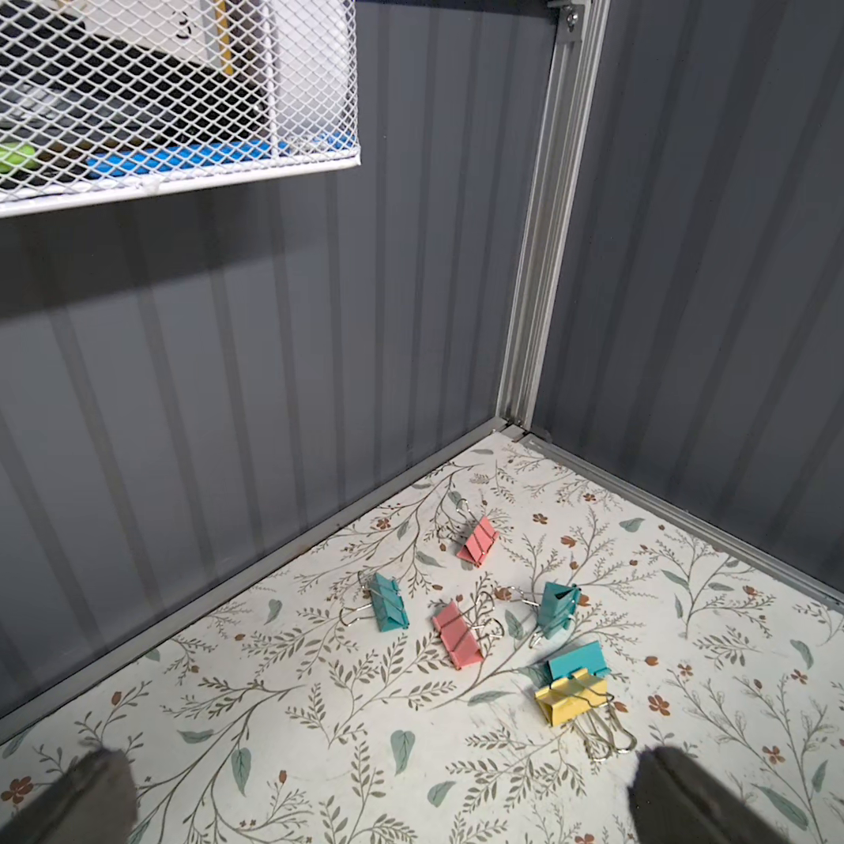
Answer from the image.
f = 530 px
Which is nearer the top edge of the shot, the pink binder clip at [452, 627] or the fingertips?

The pink binder clip at [452, 627].

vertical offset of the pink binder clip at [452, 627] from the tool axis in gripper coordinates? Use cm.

23.7 centimetres down.

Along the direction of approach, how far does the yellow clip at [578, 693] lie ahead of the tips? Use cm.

22.8 centimetres.

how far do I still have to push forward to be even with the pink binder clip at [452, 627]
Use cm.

29.9 centimetres.

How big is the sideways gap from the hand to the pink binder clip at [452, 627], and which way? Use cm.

6.8 centimetres to the right.

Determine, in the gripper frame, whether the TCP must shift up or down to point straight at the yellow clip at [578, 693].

Down.

